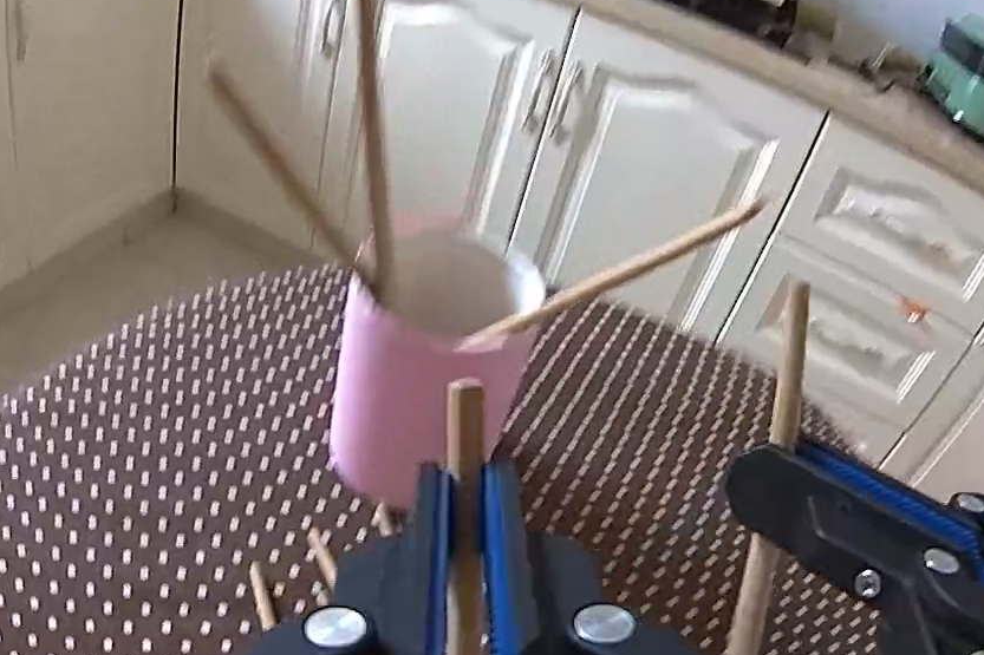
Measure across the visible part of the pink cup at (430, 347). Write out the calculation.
Real span ≈ 13.1 cm
Endpoints: (378, 499), (470, 235)
Span in the image = √((470 − 378)² + (499 − 235)²) = 280 px
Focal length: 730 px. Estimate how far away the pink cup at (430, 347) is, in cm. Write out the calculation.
Distance = focal length × real span / span in the image = 730 × 13.1 / 280 = 34.2 cm
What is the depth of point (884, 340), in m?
1.081
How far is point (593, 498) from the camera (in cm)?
37.0
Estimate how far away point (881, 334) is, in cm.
107.8
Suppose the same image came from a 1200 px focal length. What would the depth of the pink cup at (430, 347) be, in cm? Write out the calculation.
Distance = focal length × real span / span in the image = 1200 × 13.1 / 280 = 56.1 cm
